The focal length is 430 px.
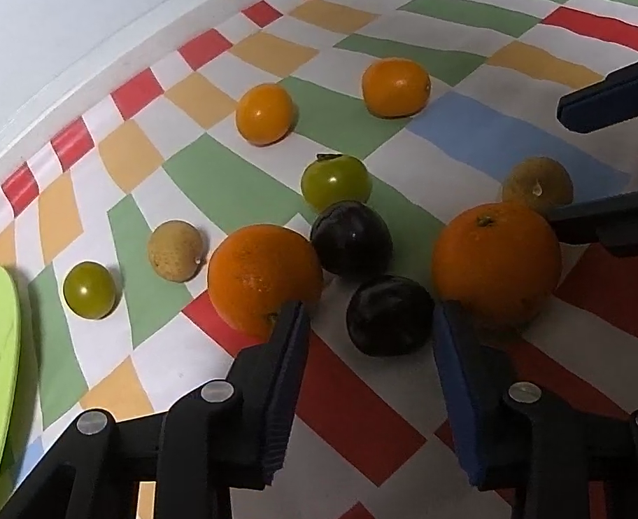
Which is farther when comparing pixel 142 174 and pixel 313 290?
pixel 142 174

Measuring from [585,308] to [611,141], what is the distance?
88 mm

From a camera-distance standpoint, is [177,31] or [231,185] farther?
[177,31]

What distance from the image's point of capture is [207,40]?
355mm

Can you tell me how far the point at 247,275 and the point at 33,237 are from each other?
23.8cm

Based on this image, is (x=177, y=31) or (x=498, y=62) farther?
(x=177, y=31)

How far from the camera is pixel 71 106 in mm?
323

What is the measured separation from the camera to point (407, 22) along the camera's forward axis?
27.7 centimetres

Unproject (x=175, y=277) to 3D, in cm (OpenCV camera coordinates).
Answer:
(-6.4, 0.9, 18.4)

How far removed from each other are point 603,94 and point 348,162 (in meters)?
0.103

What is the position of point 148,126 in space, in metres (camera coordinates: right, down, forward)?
(-0.135, -0.099, 0.306)

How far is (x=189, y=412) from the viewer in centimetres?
7.5

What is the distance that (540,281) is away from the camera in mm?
109

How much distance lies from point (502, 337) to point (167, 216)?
0.181 metres

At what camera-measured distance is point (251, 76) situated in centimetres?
29.7

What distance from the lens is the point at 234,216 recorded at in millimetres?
208

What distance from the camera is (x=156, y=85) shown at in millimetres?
343
